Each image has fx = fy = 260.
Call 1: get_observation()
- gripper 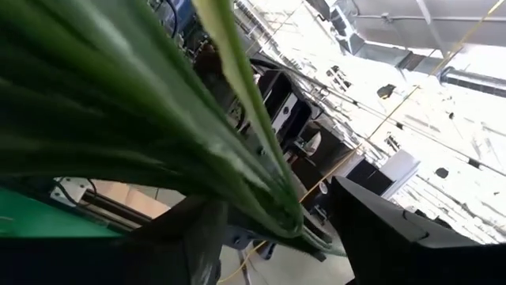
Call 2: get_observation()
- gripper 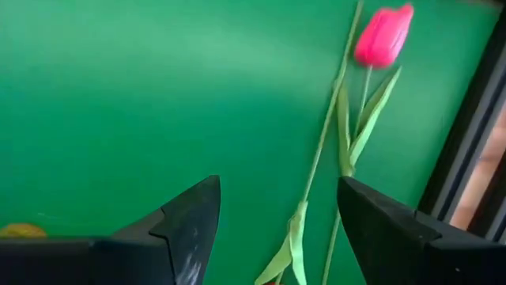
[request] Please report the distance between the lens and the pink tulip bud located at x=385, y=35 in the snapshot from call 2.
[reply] 0.20 m.
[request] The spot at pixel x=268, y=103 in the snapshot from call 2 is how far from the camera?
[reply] 0.24 m.
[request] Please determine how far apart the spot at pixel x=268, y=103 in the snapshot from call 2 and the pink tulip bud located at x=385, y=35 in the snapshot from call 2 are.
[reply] 0.11 m.
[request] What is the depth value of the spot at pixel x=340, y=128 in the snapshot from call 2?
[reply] 0.24 m.
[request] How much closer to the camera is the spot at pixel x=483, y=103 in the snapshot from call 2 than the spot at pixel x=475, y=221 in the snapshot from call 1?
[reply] 3.23 m.
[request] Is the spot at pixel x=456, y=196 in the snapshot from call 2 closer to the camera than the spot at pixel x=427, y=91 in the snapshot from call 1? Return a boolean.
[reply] True
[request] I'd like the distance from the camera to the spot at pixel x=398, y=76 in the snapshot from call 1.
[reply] 3.81 m.
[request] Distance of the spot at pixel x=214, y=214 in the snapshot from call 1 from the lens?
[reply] 0.08 m.
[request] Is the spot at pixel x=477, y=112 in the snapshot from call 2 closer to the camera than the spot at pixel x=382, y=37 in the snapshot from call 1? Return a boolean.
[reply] True
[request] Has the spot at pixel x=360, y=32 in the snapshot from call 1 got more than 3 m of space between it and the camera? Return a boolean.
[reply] True
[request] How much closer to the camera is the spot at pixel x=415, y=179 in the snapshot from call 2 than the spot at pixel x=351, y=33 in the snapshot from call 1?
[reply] 3.88 m.
